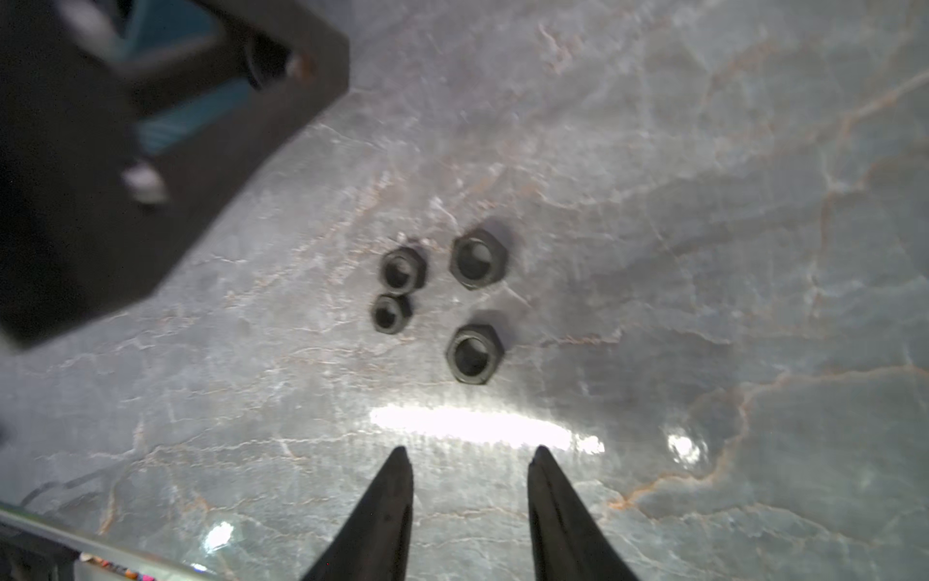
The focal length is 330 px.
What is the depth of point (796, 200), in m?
0.120
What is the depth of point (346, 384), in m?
0.179
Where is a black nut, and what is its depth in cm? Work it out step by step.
Position in the image: (475, 349)
Opposite edges: (446, 354), (503, 354)
Size in the image = 503 − 446 = 57 px
Actual size ≈ 2.5 cm
Depth = focal length × actual size ÷ size in the image = 330 × 2.5 ÷ 57 = 14.5 cm
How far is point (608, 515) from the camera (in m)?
0.140
